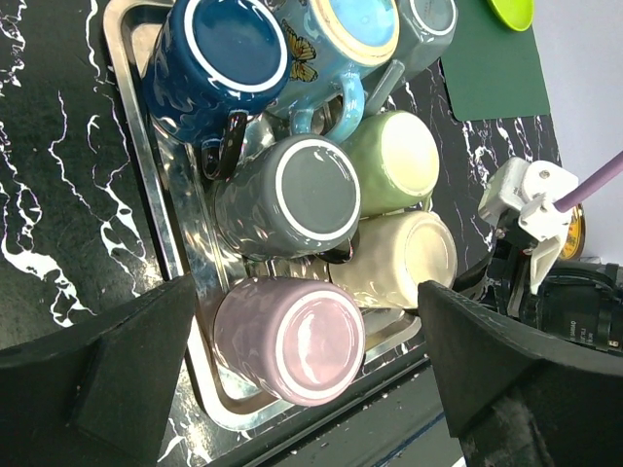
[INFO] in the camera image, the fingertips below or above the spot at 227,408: above
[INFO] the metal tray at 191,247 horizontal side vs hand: left
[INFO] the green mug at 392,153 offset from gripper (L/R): right 6.5 centimetres
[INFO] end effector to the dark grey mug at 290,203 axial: 9.5 centimetres
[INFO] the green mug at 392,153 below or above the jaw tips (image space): above
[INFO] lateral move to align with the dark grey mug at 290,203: left 1.3 centimetres
